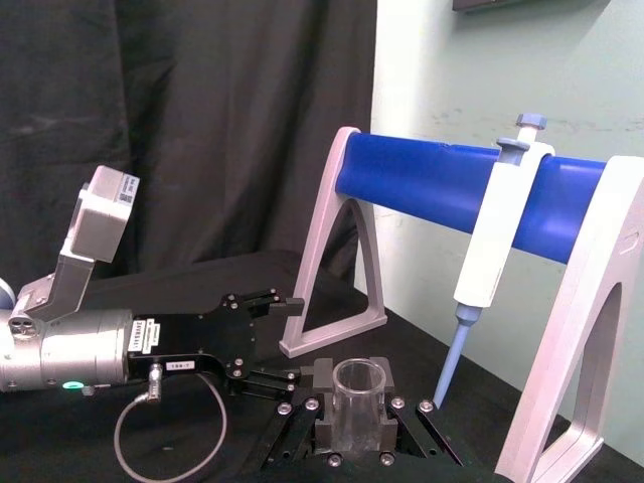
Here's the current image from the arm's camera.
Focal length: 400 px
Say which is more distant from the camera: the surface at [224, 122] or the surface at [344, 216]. surface at [344, 216]
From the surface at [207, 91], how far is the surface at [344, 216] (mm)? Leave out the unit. 413
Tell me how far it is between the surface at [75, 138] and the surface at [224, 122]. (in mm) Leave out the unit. 246
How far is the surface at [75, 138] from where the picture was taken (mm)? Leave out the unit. 633
